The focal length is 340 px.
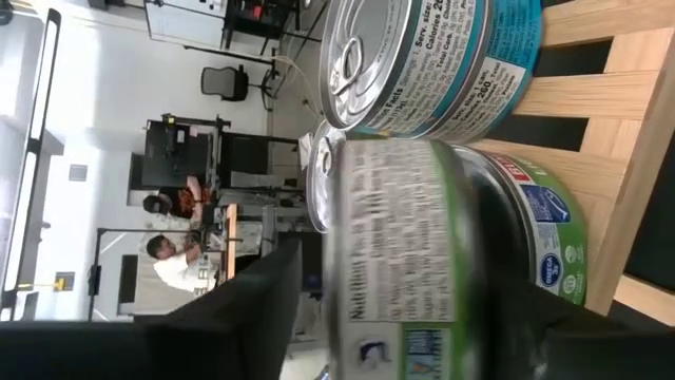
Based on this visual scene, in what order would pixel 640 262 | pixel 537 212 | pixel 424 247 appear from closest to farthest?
pixel 424 247
pixel 537 212
pixel 640 262

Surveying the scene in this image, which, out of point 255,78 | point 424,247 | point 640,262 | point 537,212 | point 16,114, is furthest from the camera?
point 255,78

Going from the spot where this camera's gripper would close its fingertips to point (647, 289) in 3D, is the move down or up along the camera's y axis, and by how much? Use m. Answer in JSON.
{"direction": "down", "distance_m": 0.045}

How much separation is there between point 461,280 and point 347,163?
3.8cm

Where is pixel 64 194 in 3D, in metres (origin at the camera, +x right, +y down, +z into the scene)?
(-2.743, 0.018, 3.359)

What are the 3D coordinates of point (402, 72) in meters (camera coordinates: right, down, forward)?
(0.022, -0.042, 0.119)

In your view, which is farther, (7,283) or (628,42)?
(7,283)

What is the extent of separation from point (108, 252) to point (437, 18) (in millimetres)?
4138

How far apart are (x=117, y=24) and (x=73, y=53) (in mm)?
526

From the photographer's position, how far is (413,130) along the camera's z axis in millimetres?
141

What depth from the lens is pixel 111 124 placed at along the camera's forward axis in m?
3.52

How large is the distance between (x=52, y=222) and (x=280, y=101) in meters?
2.67

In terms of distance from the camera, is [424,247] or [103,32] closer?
[424,247]

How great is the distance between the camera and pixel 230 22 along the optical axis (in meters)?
3.43

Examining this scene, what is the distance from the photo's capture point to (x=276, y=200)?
10.247 feet

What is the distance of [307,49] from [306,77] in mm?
308

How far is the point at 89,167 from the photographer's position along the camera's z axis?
11.327ft

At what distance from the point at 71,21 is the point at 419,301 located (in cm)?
454.6

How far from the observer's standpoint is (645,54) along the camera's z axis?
0.10m

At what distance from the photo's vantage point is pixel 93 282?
3.03m

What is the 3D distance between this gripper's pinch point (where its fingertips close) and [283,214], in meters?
2.86

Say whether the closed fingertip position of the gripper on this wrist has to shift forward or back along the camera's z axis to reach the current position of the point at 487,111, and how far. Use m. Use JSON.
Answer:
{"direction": "forward", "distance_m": 0.030}

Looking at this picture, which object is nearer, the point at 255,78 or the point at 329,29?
the point at 329,29

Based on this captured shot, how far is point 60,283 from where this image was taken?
3.34 m

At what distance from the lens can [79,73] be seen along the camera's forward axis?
3.35m

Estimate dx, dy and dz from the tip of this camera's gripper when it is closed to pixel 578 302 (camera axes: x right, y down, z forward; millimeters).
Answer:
(67, 17, 0)

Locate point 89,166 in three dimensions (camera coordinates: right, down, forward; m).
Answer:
(-2.568, -0.272, 3.453)
